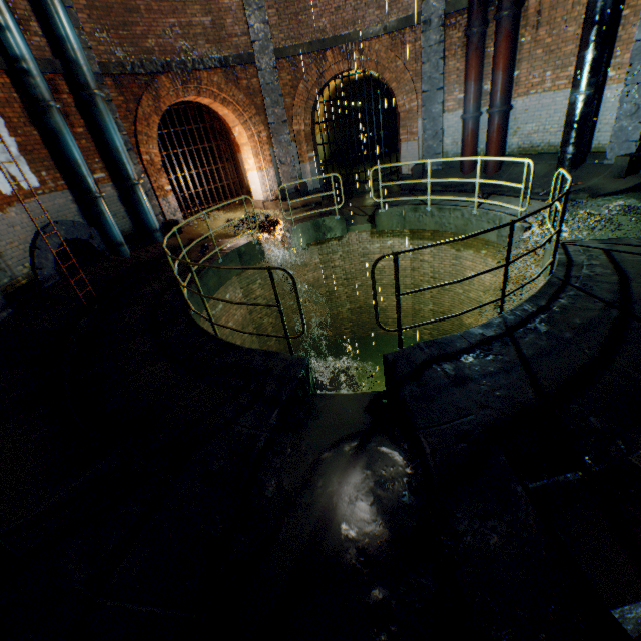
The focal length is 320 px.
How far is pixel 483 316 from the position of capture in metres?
9.73

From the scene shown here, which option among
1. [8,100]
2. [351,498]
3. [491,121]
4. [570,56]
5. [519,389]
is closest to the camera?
[351,498]

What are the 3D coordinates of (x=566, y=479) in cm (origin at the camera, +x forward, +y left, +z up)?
(224, -172, -111)

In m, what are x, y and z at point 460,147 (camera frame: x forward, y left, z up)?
(11.12, -4.85, 5.99)

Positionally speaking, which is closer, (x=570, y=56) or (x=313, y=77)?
(x=570, y=56)

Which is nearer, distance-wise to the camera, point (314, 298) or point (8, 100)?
point (8, 100)

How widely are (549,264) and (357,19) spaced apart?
1085 cm

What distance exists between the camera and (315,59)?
1102 cm

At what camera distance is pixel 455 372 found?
346 cm

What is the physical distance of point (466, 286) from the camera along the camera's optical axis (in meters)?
9.90

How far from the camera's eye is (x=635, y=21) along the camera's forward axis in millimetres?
6965

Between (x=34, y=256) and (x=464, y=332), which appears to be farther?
(x=34, y=256)

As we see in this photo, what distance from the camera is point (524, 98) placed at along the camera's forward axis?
9.34 metres

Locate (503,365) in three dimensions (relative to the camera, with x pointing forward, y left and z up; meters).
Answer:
(3.43, -1.95, -0.48)

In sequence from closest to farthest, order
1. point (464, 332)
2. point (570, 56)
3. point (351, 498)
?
point (351, 498)
point (464, 332)
point (570, 56)

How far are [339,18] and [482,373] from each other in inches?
497

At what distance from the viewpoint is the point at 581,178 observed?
8289 mm

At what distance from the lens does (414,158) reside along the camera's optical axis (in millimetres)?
11930

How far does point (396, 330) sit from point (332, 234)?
290 inches

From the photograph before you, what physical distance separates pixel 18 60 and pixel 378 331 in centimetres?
1222

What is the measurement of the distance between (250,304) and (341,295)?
322 inches

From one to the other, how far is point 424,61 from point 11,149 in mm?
11535

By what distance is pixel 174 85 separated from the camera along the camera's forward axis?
9.91 meters
